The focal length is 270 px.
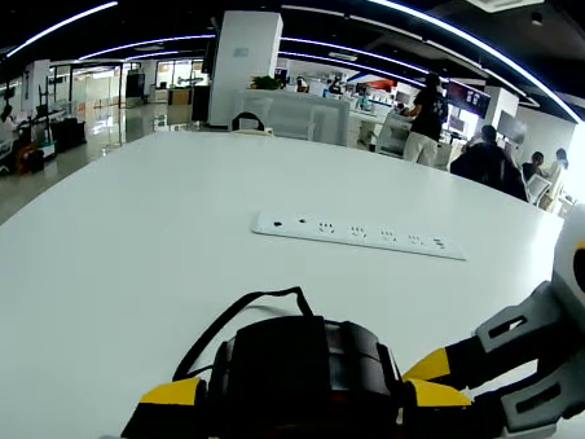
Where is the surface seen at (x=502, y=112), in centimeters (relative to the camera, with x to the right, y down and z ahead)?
(284.9, -164.8, 275.6)

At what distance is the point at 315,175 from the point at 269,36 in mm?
5042

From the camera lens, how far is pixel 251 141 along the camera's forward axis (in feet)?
2.47

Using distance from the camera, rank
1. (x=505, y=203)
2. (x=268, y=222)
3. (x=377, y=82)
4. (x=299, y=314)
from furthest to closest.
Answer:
(x=377, y=82) → (x=505, y=203) → (x=268, y=222) → (x=299, y=314)

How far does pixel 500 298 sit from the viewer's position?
254 millimetres

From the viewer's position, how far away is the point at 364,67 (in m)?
5.62

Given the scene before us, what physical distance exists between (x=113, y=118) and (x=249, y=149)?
5.75 metres

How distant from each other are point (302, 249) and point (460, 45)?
5.70m

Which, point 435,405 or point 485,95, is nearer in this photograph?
point 435,405

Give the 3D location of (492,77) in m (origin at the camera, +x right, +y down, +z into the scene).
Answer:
(4.128, -3.300, 4.100)

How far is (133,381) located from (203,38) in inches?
254.19

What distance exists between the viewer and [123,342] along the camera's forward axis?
0.520 ft

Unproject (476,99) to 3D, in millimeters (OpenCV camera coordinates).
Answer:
(2297, -1665, 2681)

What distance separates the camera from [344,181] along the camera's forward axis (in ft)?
1.74

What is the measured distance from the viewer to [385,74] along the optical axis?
558.9cm

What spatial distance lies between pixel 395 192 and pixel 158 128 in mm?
4720

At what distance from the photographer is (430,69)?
528.5 centimetres

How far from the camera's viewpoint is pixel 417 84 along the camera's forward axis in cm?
554.2

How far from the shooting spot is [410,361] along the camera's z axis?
0.570 feet

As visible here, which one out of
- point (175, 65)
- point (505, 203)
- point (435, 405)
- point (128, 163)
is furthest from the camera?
point (175, 65)

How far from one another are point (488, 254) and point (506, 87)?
6573 millimetres

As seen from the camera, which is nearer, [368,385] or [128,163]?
[368,385]

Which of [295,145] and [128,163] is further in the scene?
[295,145]
